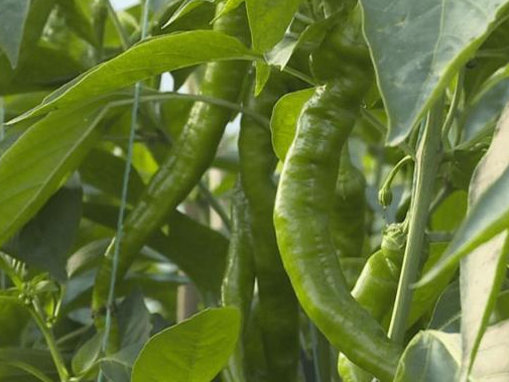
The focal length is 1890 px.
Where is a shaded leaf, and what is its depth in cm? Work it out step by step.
Pixel: (144, 65)
Edge pixels: (15, 119), (235, 38)
Size in pixels = sqrt((235 - 15)^2 + (119 - 38)^2) = 234 px
True size: about 10.8 cm
Depth = focal length * true size / size in pixels = 1890 * 10.8 / 234 = 87.2 cm
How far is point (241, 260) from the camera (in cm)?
107.1
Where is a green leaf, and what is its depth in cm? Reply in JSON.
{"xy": [484, 175], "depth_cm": 69.8}
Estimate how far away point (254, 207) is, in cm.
106.0
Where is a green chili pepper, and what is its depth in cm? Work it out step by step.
Pixel: (180, 157)
Edge pixels: (96, 311), (244, 12)
Size in pixels = sqrt((244 - 96)^2 + (311 - 12)^2) = 334 px
True size: about 19.3 cm
Depth = focal length * true size / size in pixels = 1890 * 19.3 / 334 = 109.2 cm
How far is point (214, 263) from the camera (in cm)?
120.5
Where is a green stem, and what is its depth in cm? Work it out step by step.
Pixel: (416, 222)
Edge pixels: (396, 341), (438, 101)
Size in pixels = sqrt((438 - 396)^2 + (341 - 101)^2) = 244 px
True size: about 11.0 cm
Depth = focal length * true size / size in pixels = 1890 * 11.0 / 244 = 85.2 cm
